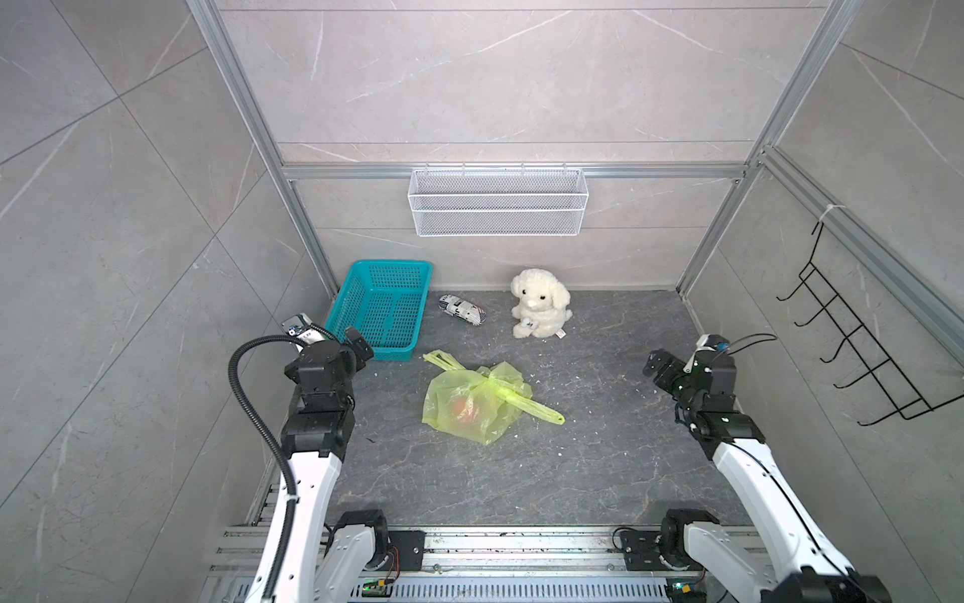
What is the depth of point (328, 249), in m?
1.144
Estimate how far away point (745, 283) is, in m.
1.005
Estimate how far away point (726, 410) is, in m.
0.612
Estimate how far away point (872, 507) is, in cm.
65.9
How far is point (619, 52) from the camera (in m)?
0.749
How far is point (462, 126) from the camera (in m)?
0.860
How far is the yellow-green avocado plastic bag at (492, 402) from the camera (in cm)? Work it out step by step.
Edge pixels: (426, 390), (559, 415)
Actual size ≈ 32.4 cm
Size in pixels = √((559 - 426)² + (415 - 390)²) = 135 px
Focal length ≈ 370 px
Distance = focal length × actual size / size in pixels = 370 × 32.4 / 135 = 88.8 cm
